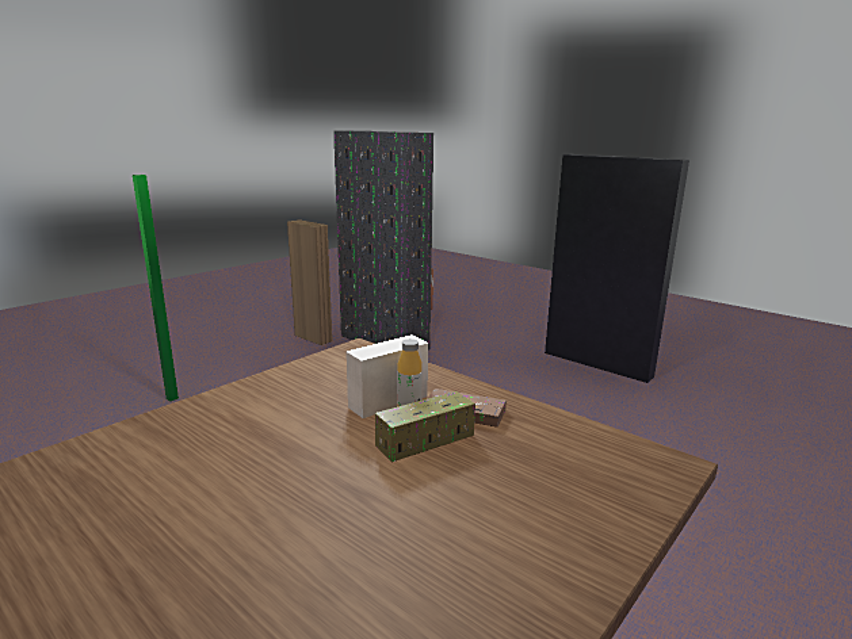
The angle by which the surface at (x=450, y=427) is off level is 90 deg.
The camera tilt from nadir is 71 deg.
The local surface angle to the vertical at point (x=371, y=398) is 0 deg.
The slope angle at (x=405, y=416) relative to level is 2 deg.
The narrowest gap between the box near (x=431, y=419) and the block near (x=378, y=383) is 9.6 cm.
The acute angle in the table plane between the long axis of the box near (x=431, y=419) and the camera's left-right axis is 32 deg.
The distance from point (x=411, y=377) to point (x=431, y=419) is 12.0 cm.
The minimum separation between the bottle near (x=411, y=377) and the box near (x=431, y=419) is 5.6 cm.
